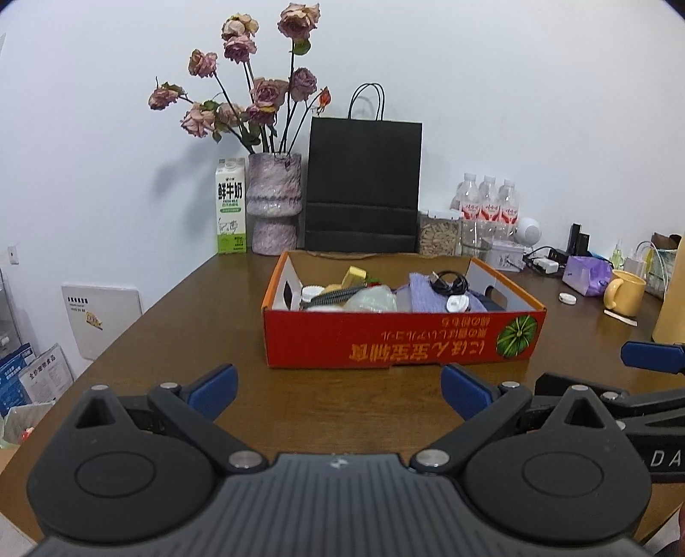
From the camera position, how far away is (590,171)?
0.734m

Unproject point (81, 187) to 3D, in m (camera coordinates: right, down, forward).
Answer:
(-0.866, -0.333, 0.773)

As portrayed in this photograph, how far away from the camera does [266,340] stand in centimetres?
31.4

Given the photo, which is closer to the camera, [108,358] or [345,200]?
[108,358]

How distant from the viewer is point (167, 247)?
2.786 ft

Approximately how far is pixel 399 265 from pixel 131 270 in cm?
84.8

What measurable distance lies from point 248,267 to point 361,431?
482 millimetres

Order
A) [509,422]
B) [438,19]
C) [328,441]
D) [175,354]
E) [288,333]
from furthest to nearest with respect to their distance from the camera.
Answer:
1. [438,19]
2. [175,354]
3. [288,333]
4. [328,441]
5. [509,422]

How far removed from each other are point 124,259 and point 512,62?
4.338 ft

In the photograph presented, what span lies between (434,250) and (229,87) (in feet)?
2.233

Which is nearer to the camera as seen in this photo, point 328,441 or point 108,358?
point 328,441

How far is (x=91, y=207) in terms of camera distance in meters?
0.799

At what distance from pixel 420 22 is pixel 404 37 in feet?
0.233

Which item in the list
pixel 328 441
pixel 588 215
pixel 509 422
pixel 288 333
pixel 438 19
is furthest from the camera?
pixel 588 215

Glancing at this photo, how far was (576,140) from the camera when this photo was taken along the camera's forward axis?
705mm

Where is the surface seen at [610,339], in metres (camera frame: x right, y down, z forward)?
(0.452, 0.089, 0.385)

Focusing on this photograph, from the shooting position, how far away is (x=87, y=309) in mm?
919

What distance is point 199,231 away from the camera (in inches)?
32.82

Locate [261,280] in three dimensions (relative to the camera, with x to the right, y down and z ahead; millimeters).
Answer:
(-145, -12, 585)

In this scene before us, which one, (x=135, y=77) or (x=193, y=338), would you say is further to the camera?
(x=135, y=77)

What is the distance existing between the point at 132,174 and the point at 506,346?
3.314ft

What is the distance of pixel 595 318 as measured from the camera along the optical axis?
18.25 inches

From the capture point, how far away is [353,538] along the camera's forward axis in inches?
1.50
